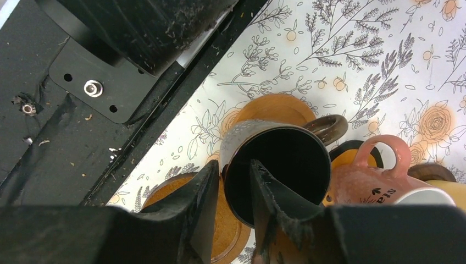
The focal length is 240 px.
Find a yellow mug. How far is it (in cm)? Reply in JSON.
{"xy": [453, 188], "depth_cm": 23.7}
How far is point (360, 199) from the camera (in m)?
0.189
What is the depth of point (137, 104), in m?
0.201
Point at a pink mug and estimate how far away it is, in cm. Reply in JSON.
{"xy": [363, 184], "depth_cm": 19.5}
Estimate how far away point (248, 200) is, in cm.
16.3
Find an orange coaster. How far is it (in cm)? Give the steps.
Position in the image: (280, 108)
Edge pixels: (243, 108), (311, 110)
Span in pixels = sqrt((311 - 243)^2 + (110 - 108)^2) = 68 px
Physical span: about 6.7 cm
Distance = focal length * physical span / span in pixels = 240 * 6.7 / 68 = 23.6 cm
